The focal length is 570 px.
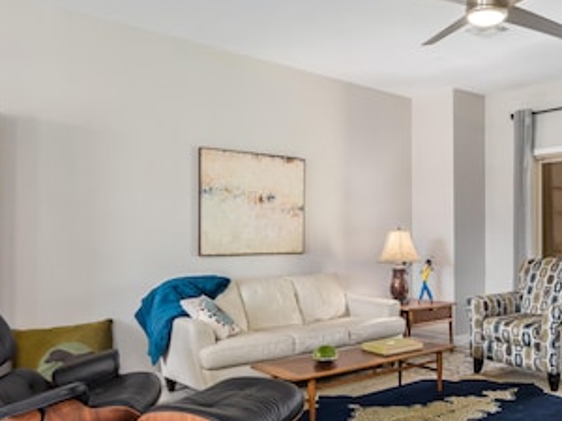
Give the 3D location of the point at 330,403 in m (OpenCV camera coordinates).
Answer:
(0.37, 1.38, 4.04)

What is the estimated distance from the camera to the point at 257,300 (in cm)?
494

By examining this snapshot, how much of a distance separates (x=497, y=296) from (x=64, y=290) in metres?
3.45

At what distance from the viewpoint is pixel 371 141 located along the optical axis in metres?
6.17

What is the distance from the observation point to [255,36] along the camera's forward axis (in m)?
4.76

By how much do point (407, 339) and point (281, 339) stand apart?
94 cm

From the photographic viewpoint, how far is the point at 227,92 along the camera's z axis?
5.21 m

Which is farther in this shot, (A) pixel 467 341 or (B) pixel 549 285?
(A) pixel 467 341

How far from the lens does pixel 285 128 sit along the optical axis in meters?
5.54

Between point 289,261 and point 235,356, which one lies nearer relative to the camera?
point 235,356

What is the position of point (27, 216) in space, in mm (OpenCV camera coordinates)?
(-1714, 46, 4288)

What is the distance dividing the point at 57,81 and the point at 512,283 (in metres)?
4.72

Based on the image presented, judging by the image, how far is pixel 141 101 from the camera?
4.78 m

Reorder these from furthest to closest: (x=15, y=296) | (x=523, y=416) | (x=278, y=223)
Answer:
(x=278, y=223), (x=15, y=296), (x=523, y=416)

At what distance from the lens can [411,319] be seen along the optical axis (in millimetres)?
5376

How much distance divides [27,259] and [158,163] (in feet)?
3.92

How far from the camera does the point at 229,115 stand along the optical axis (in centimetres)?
522

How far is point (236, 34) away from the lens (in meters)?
4.75

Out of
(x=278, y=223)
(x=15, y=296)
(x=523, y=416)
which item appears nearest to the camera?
(x=523, y=416)

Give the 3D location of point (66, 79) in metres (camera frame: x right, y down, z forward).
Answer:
(-1.51, -0.94, 4.47)

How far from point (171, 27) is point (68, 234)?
1.76m

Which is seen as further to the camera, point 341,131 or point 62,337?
point 341,131

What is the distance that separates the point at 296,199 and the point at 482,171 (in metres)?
2.29
